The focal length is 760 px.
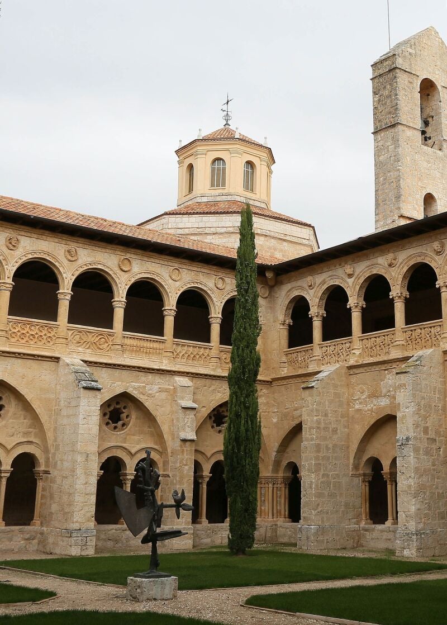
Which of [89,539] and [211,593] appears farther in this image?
[89,539]

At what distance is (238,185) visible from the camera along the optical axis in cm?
3017

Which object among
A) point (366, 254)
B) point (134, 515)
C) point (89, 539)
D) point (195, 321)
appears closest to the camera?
point (134, 515)

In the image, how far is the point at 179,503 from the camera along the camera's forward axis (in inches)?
395

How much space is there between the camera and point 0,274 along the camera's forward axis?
58.6 ft

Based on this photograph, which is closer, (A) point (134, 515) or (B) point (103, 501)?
(A) point (134, 515)

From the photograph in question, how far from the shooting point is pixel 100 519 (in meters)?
21.7

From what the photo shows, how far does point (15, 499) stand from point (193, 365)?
19.8ft

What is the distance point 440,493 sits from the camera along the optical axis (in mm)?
16469

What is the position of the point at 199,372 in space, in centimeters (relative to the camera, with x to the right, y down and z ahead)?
(-65, 158, 2027)

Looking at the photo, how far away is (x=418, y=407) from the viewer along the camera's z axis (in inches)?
655

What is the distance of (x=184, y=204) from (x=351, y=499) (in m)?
15.7

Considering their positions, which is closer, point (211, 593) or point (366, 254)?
point (211, 593)

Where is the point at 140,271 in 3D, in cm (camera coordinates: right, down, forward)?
(-217, -106, 1995)

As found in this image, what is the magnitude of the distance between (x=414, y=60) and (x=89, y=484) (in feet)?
60.1

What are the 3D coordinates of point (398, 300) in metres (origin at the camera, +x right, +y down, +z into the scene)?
(4.30, -0.30, 18.80)

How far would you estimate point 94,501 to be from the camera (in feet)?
54.7

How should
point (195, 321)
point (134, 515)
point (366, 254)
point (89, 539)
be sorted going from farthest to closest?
point (195, 321) > point (366, 254) > point (89, 539) > point (134, 515)

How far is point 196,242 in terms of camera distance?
2200 centimetres

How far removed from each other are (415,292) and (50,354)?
10.8m

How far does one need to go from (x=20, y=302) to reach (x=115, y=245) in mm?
3472

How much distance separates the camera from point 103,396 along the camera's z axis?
731 inches

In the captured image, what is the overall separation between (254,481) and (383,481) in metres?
6.89
